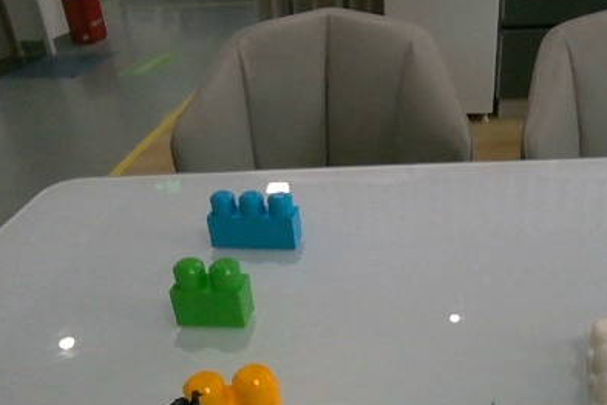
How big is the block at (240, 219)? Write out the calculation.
Physical size ≈ 10.1 cm
Edges: (207, 218), (300, 221)
Size in pixels = √((300 - 207)² + (221 - 218)²) = 93 px
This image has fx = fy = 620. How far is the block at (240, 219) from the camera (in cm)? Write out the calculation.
Distance = focal length · physical size / size in pixels = 620 · 10.1 / 93 = 67.3 cm
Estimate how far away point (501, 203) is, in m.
0.78
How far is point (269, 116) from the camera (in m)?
1.06
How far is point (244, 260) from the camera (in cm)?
66.4
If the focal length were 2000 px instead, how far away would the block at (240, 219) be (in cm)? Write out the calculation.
Distance = focal length · physical size / size in pixels = 2000 · 10.1 / 93 = 217.2 cm
